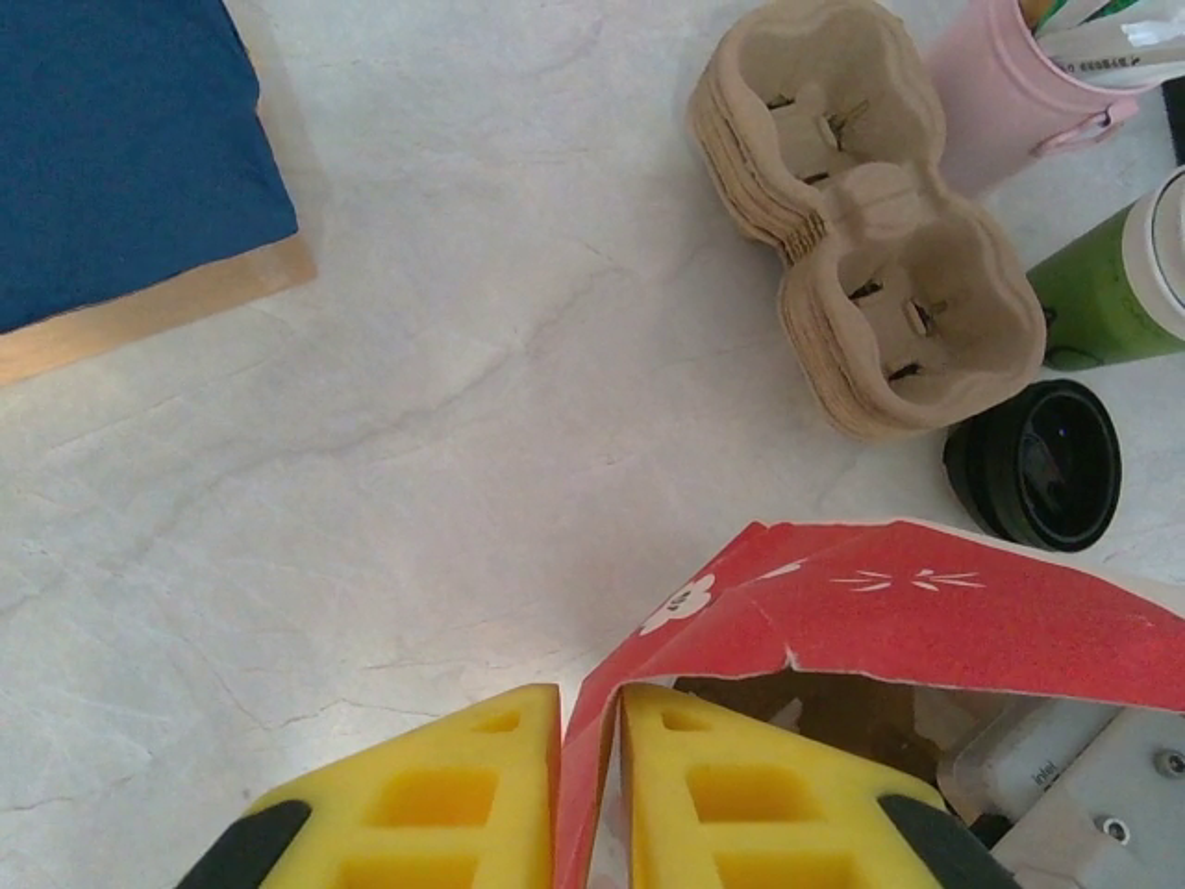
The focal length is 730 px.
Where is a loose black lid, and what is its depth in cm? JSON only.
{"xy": [1037, 463], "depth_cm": 39.1}
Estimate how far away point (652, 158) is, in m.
0.408
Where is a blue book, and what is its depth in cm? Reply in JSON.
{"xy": [112, 167], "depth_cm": 31.6}
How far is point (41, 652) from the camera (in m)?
0.315
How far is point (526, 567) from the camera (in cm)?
36.0
